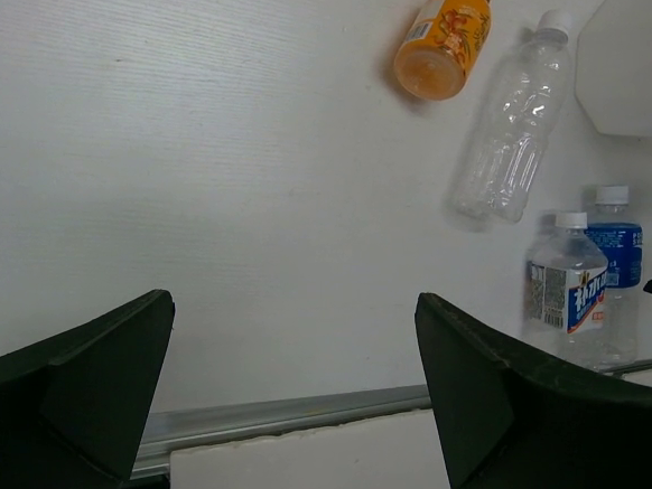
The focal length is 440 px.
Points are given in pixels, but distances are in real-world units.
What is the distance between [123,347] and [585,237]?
526 millimetres

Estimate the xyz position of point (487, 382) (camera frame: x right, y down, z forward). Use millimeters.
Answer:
(33, 28, 90)

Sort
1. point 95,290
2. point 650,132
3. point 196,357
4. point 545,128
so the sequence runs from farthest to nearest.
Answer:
point 650,132
point 545,128
point 196,357
point 95,290

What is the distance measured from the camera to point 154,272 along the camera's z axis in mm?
362

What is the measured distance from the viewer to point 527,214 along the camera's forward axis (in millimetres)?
511

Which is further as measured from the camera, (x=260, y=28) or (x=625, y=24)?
(x=625, y=24)

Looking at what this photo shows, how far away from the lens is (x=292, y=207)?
0.400 meters

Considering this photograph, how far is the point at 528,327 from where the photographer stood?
54.1 centimetres

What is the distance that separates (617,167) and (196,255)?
51.7cm

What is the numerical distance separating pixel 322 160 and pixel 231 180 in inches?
3.37

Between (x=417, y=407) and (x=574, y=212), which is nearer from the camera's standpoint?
(x=417, y=407)

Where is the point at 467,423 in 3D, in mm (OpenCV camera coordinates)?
(33, 42, 102)

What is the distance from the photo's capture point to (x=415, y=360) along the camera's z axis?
48.3 centimetres

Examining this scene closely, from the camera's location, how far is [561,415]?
0.210 feet

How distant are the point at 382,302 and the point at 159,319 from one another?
33.6 cm

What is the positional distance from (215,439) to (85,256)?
0.682 ft

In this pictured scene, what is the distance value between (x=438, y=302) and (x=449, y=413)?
0.105ft

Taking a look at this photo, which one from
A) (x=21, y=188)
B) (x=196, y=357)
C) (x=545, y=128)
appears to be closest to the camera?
(x=21, y=188)

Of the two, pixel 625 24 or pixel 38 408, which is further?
pixel 625 24

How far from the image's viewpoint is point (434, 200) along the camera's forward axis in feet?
1.503

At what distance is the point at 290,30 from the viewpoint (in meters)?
0.375

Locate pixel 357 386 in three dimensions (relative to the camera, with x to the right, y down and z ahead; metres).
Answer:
(0.033, 0.149, 0.460)

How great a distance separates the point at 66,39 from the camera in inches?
12.34
